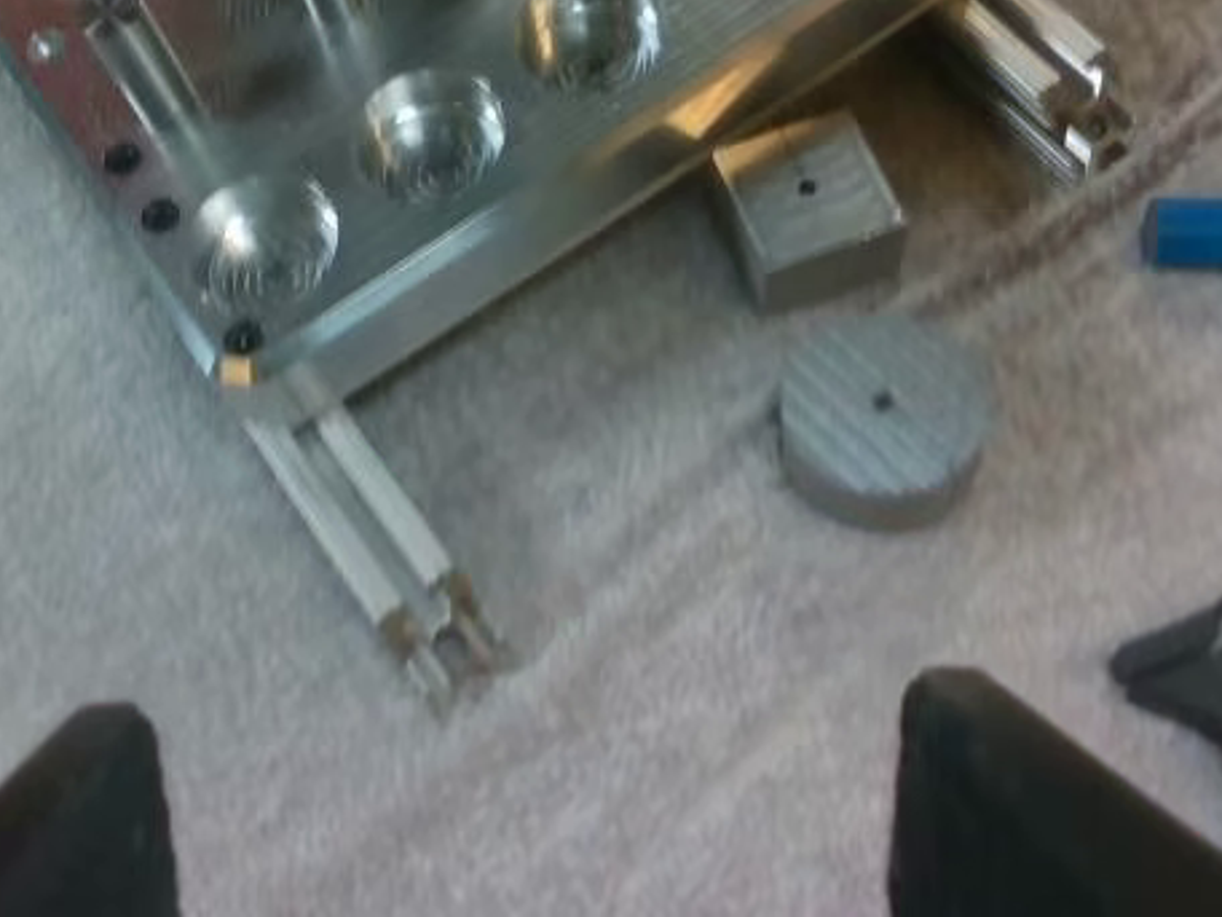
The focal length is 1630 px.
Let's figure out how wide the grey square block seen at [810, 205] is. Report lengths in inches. About 1.7 in.
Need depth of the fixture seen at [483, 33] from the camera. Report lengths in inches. Around 17.2 in.
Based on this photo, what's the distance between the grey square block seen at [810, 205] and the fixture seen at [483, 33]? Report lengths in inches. About 3.8 in.
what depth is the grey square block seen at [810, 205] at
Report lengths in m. I'd estimate 0.428 m.
